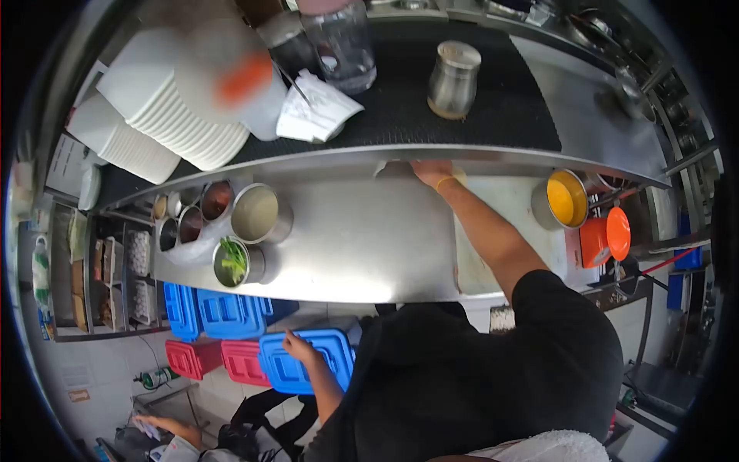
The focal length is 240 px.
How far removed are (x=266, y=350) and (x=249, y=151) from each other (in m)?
0.972

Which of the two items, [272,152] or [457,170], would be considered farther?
[457,170]

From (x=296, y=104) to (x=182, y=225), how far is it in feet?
2.449

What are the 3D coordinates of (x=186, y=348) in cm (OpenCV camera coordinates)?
(-128.2, 80.9, 114.5)

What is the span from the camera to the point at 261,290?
703 mm

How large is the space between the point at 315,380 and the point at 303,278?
12.19 inches

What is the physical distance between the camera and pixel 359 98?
0.958ft

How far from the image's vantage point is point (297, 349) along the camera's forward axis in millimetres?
575

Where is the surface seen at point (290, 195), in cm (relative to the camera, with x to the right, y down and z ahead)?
(-25.4, -12.4, 74.2)

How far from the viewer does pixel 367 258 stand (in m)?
0.683

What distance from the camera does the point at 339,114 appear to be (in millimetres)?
241

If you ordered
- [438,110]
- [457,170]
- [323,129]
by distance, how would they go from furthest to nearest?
[457,170] → [438,110] → [323,129]

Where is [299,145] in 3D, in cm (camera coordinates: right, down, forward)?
(-9.3, -11.9, 29.4)

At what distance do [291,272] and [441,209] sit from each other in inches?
19.52

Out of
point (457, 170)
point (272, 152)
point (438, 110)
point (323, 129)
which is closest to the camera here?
point (323, 129)

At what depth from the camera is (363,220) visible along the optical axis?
698mm

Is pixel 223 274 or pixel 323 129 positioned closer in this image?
pixel 323 129

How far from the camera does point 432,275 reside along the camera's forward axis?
0.647 metres

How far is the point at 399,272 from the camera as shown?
0.660 meters

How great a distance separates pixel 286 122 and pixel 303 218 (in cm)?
49.2

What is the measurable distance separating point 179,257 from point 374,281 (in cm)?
72.5

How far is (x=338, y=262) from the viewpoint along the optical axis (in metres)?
0.697
